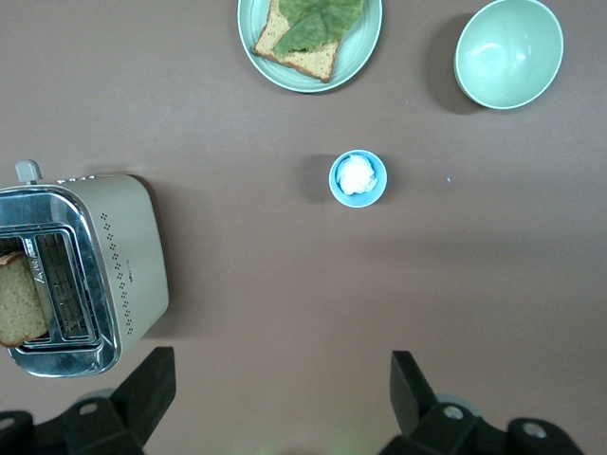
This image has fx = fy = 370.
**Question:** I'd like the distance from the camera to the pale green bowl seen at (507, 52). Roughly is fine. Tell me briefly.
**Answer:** The camera is 51 cm from the pale green bowl seen at (507, 52).

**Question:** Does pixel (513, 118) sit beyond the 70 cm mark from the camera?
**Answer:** no

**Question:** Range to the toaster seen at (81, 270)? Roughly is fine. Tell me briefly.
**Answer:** It's 45 cm away.

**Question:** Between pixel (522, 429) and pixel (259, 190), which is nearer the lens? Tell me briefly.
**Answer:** Looks like pixel (522, 429).

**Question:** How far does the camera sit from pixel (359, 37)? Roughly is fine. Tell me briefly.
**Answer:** It's roughly 52 cm from the lens.

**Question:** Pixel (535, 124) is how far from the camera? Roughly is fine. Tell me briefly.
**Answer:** Depth: 54 cm.

